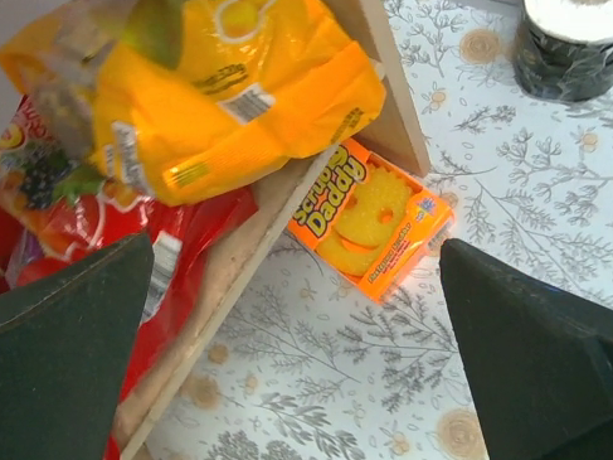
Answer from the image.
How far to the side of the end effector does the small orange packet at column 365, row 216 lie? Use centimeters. Right 6.0cm.
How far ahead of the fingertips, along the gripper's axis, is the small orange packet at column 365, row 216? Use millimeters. 181mm.
